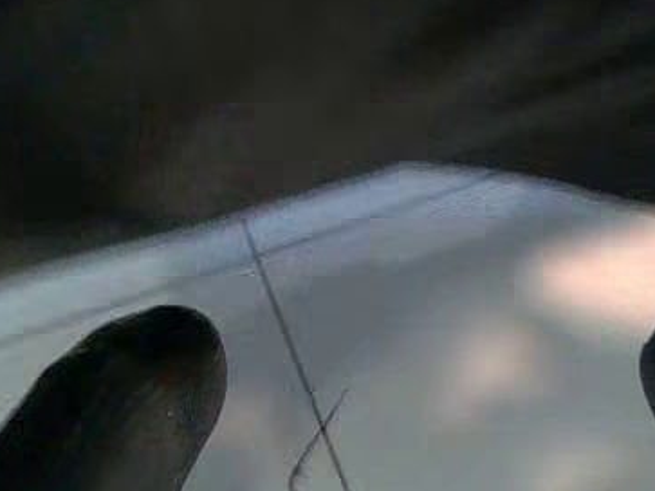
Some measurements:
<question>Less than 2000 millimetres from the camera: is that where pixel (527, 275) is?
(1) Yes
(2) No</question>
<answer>1</answer>
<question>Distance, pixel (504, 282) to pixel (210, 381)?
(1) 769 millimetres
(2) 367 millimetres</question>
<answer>1</answer>
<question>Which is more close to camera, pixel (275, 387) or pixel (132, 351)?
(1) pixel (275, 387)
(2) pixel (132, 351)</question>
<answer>2</answer>
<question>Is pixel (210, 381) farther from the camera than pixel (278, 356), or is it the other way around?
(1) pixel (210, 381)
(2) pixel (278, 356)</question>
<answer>2</answer>
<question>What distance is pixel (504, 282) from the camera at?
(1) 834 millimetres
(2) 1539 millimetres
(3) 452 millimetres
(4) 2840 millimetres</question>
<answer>1</answer>
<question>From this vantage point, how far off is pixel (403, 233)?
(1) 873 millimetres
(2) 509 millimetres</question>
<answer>1</answer>
